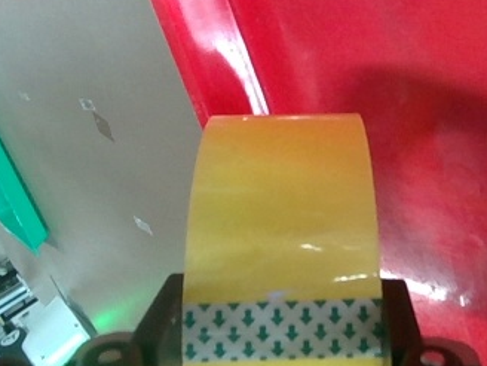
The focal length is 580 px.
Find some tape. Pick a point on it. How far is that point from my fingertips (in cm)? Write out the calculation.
Where the fingertips would meet: pixel (291, 308), depth: about 16.4 cm
Tape: pixel (281, 246), depth: about 14.6 cm
Forward = object depth - fingertip depth = 14.6 - 16.4 = -1.8 cm
Right of the fingertips: about -0.1 cm
Down from the fingertips: about -2.2 cm
Total distance = sqrt(forward^2 + right^2 + down^2) = sqrt((-1.8)^2 + (-0.1)^2 + (-2.2)^2) = 2.8 cm
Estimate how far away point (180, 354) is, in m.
0.14
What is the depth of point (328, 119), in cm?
17.9
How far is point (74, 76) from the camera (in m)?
0.50
